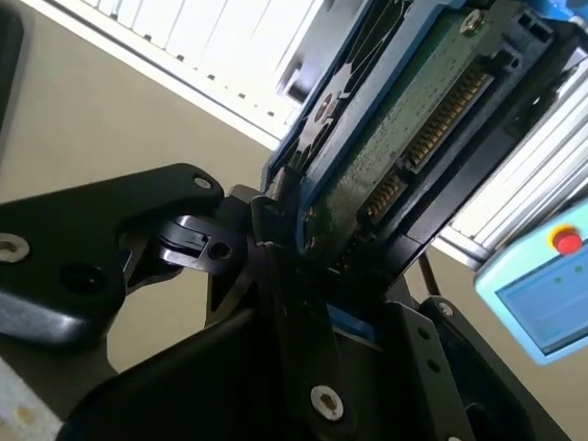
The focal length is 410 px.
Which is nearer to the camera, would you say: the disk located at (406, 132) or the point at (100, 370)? The point at (100, 370)
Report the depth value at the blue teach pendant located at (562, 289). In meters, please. 0.542 m
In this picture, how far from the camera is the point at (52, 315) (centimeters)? 6.2 cm
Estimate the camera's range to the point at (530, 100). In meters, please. 0.086 m
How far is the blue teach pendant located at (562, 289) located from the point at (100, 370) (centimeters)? 62.0 cm
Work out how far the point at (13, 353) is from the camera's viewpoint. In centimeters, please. 6.1 cm
